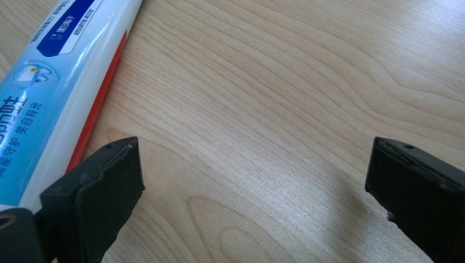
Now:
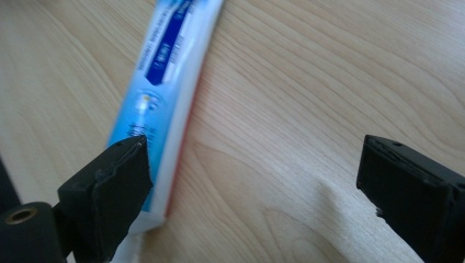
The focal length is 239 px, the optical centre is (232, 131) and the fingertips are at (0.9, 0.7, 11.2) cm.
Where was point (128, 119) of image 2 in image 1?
[4, 94]
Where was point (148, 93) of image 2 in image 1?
[37, 65]
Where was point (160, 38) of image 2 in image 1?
[64, 11]
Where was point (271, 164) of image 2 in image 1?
[197, 147]
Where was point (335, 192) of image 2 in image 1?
[268, 171]
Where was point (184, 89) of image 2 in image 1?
[90, 64]
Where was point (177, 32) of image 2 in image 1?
[87, 6]
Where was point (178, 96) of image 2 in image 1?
[80, 71]
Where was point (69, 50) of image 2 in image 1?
out of view
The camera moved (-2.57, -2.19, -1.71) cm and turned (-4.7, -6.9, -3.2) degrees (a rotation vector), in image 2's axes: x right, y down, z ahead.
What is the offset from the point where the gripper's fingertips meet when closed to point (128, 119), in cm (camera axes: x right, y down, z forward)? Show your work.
Match in image 1: (4, 94)
Lens distortion: small
With the camera's turn undone = (4, 94) rotated by (4.7, 6.9, 3.2) degrees = (53, 67)
Disparity in x = 53 - 128 = -75 px
Pixels from centre = 53 - 232 = -179 px
Depth = (focal length * move right - pixels from centre * move ahead) / disparity = (239 * (-2.57) - (-179) * (-1.71)) / (-75) = (-614.23 - 306.09) / (-75) = -920.32 / (-75) = 12.3 cm
Right of the camera = (x - centre x) * depth / focal length = (128 - 232) * 12.3 / 239 = -5.4 cm
Down from the camera = (y - centre y) * depth / focal length = (119 - 131) * 12.3 / 239 = -0.6 cm
Offset = (right, down, depth) - fingertips = (-5.4, -0.6, 12.3) - (0.9, 0.7, 11.2) = (-6.3, -1.3, 1.1) cm
If I closed now, would that point be between the fingertips? no
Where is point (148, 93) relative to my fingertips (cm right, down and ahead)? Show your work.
Match in image 1: (37, 65)
Lens distortion: small
With the camera's turn undone = (37, 65) rotated by (4.7, 6.9, 3.2) degrees = (81, 40)
Disparity in x = 81 - 148 = -67 px
Pixels from centre = 81 - 232 = -151 px
Depth = (focal length * move right - pixels from centre * move ahead) / disparity = (239 * (-2.57) - (-151) * (-1.71)) / (-67) = (-614.23 - 258.21) / (-67) = -872.44 / (-67) = 13.0 cm
Right of the camera = (x - centre x) * depth / focal length = (148 - 232) * 13.0 / 239 = -4.6 cm
Down from the camera = (y - centre y) * depth / focal length = (93 - 131) * 13.0 / 239 = -2.1 cm
Offset = (right, down, depth) - fingertips = (-4.6, -2.1, 13.0) - (0.9, 0.7, 11.2) = (-5.5, -2.8, 1.8) cm
If I closed now, would that point be between the fingertips? no
